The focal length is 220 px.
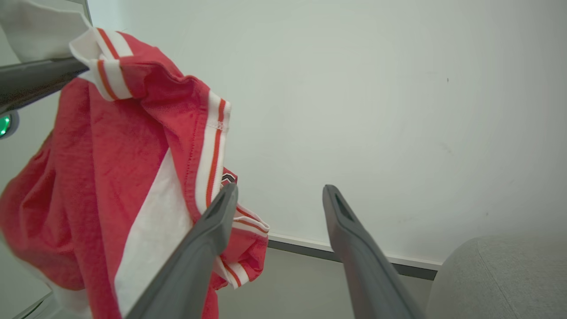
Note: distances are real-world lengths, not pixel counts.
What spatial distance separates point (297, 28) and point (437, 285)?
0.670 metres

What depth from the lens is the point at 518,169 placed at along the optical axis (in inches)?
19.39

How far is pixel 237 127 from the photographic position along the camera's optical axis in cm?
72.4

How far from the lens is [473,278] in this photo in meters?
0.327

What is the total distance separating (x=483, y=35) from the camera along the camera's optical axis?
16.86 inches

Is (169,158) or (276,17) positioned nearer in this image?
(169,158)

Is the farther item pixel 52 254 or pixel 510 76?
pixel 510 76

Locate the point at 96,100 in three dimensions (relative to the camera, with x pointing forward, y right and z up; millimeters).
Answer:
(142, -125, 52)

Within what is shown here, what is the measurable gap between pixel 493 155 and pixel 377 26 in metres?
0.415

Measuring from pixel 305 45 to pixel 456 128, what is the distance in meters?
0.427

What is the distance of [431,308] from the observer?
1.405 ft

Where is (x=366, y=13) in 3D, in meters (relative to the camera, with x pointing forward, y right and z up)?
(0.489, 0.193, 0.376)

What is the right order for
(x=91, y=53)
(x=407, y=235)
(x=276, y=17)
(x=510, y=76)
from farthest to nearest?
(x=407, y=235)
(x=276, y=17)
(x=510, y=76)
(x=91, y=53)

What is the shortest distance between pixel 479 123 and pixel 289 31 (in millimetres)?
515

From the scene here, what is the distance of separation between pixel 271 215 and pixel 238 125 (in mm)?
344

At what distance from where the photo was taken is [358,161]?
626mm

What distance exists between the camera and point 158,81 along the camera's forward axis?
131 millimetres

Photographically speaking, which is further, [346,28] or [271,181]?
[271,181]

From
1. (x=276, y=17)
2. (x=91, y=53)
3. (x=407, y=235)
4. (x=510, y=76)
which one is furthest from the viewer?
(x=407, y=235)

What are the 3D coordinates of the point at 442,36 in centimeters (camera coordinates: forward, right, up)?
(45.6, 35.0, 30.6)

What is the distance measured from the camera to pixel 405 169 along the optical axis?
1.925 feet

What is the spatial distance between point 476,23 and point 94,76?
65.3 centimetres

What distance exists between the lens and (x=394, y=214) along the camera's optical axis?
646mm
